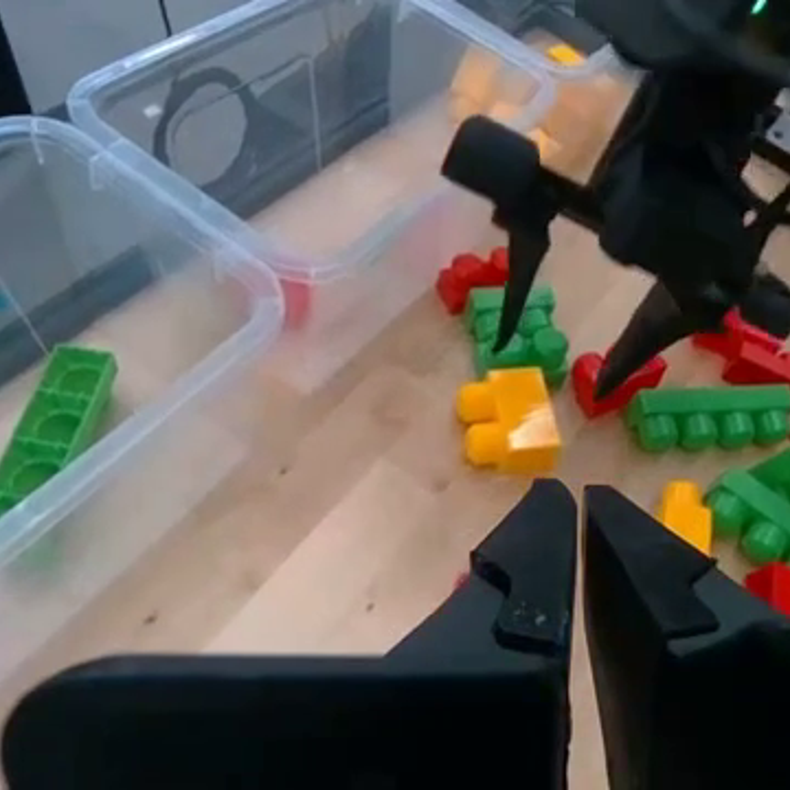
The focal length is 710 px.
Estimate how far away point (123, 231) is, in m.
0.390
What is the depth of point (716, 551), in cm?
47.2
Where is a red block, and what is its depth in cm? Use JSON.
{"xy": [773, 582], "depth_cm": 43.9}
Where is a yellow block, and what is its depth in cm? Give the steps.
Location: (685, 514)
Edge pixels: (663, 494), (712, 527)
Span in pixels = sqrt((712 - 663)**2 + (527 - 494)**2) = 59 px
Actual span ~ 3.7 cm
Distance from the camera = focal length * actual span / span in pixels = 710 * 3.7 / 59 = 44.5 cm
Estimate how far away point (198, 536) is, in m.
0.412
